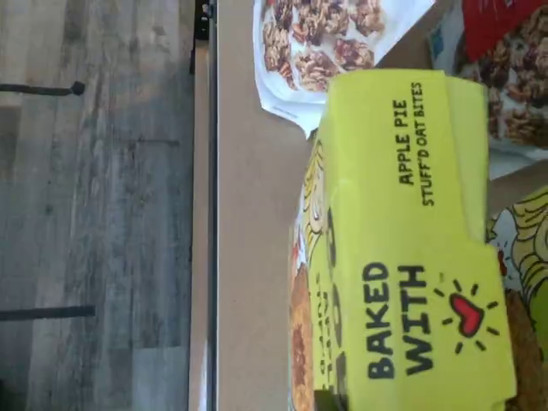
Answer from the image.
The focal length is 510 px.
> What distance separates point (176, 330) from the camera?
Roughly 0.965 m from the viewpoint.
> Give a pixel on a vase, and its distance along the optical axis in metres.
There isn't a vase in this view.
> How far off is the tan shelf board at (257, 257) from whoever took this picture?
Around 0.292 m.
